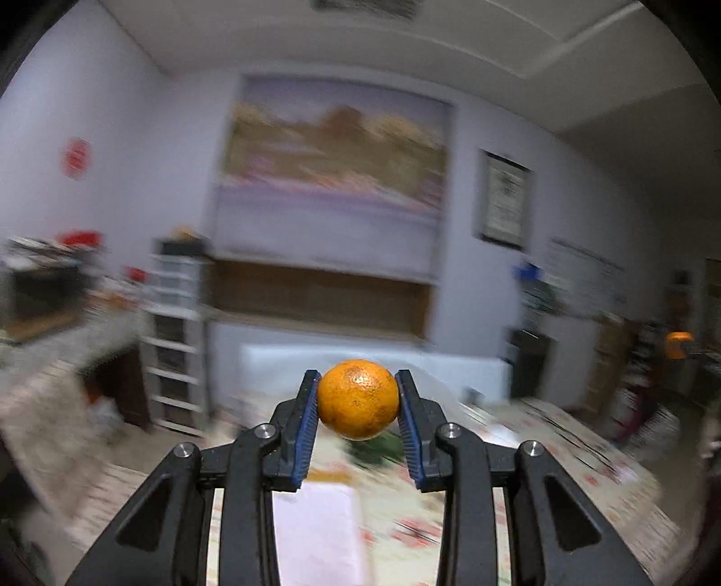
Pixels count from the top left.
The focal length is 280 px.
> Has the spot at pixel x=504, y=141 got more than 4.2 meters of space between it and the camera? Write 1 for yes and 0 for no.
0
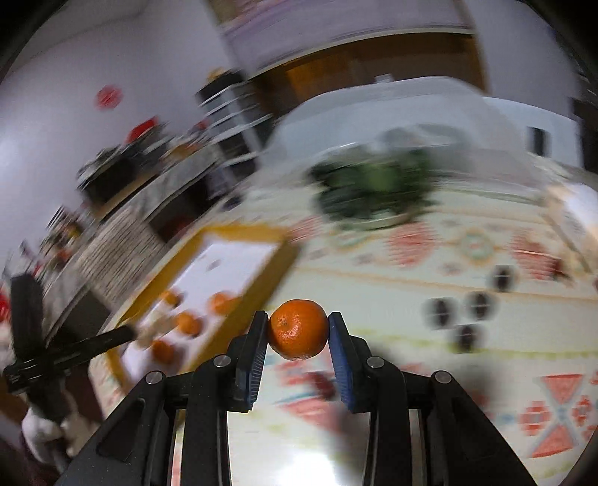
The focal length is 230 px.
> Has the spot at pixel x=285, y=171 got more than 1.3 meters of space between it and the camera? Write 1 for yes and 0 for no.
0
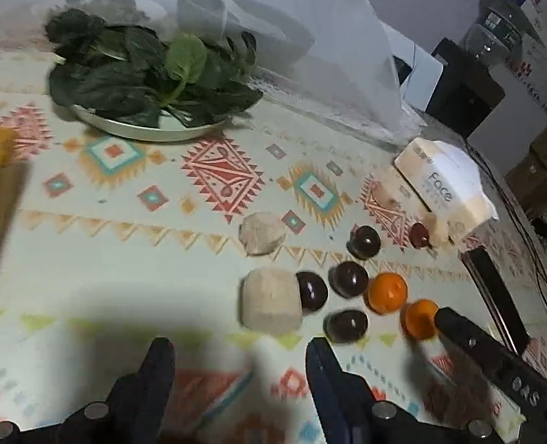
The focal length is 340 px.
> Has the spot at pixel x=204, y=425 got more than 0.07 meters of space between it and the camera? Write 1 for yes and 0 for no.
1
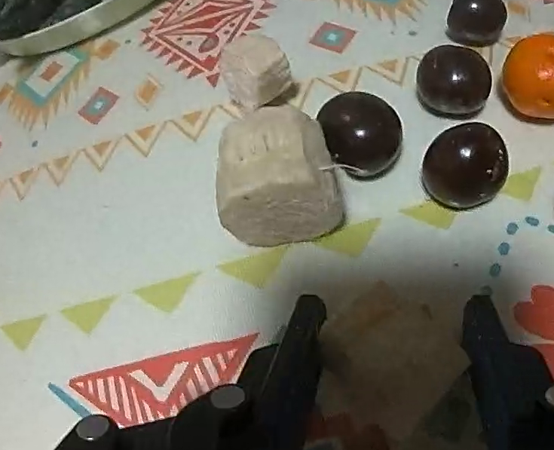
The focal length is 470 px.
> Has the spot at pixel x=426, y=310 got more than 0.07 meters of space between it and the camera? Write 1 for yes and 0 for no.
1
